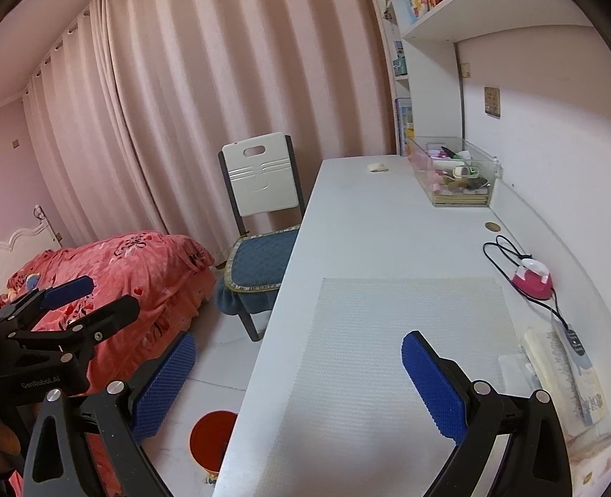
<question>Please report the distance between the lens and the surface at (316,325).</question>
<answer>15.8 in</answer>
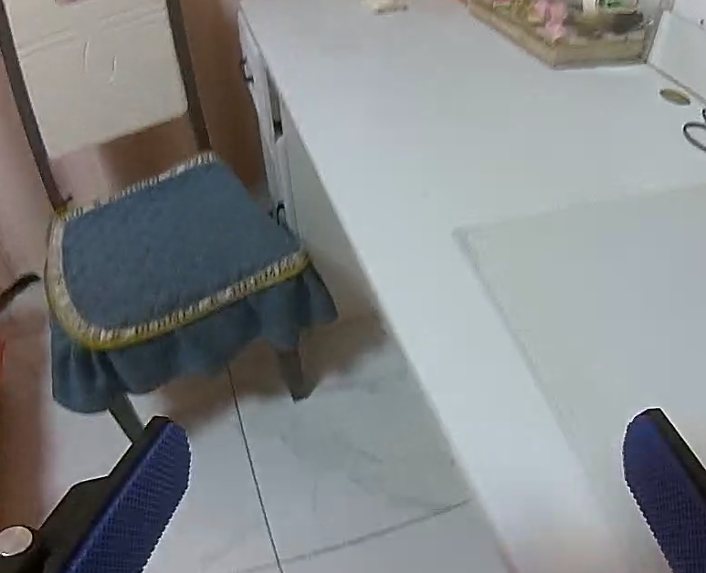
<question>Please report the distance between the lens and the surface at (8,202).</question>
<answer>49.9 in</answer>
